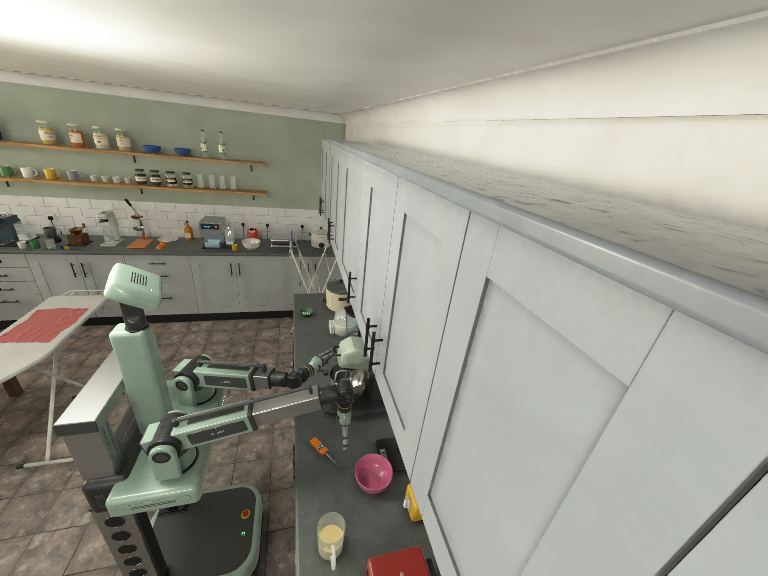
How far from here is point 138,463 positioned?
1.170m

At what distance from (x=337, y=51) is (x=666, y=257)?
2.705 ft

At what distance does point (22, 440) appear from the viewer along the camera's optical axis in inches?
89.88

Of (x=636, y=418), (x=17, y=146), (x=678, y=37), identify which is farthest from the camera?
(x=17, y=146)

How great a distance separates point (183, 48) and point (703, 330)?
1.321 metres

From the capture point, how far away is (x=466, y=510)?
1.820 feet

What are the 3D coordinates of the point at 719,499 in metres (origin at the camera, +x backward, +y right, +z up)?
(-0.215, 0.228, -0.144)

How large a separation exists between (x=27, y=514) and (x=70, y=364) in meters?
1.519

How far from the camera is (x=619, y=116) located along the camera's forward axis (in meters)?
0.599

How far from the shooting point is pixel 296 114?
11.453ft

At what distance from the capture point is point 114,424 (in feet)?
8.116

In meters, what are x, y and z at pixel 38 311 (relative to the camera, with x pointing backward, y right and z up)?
(-2.232, -2.443, -0.166)

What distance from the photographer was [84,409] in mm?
1028

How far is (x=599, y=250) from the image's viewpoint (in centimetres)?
26.9

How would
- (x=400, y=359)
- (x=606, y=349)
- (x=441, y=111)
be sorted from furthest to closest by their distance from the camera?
(x=441, y=111), (x=400, y=359), (x=606, y=349)

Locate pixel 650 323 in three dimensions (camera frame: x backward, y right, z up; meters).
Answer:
(-0.255, 0.215, -0.029)

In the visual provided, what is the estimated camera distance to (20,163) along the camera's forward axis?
3102mm

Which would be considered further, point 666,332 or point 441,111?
point 441,111

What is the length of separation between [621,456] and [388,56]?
2.849 feet

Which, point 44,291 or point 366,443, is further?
point 44,291

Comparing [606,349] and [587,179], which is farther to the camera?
[587,179]

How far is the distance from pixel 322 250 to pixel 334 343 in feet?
6.247

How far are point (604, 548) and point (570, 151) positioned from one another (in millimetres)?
726
